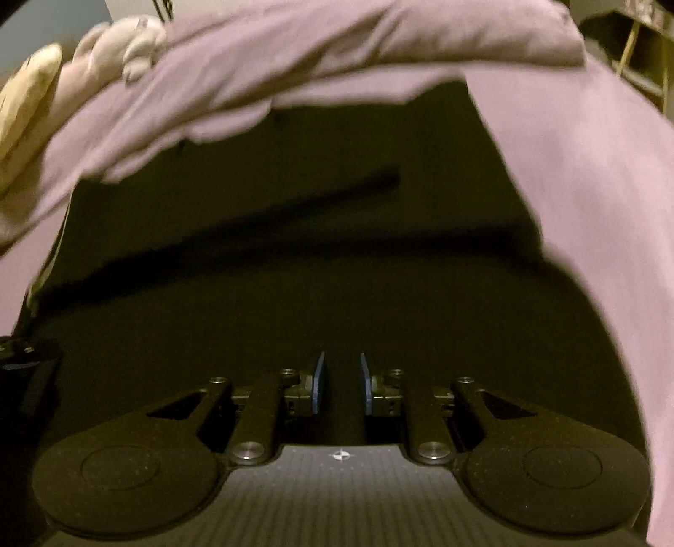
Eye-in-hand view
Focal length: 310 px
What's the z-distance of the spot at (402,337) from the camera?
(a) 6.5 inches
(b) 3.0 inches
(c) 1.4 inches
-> a
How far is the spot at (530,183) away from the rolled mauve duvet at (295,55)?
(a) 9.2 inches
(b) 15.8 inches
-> b
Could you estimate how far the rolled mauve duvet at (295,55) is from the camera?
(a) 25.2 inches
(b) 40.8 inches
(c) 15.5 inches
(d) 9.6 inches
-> c
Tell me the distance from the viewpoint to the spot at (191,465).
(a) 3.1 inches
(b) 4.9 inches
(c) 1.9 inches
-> c
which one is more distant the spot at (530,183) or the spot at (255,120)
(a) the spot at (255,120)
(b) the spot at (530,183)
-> a
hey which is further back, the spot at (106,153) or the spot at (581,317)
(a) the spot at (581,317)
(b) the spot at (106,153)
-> b
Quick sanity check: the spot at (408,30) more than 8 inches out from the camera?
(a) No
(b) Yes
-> b
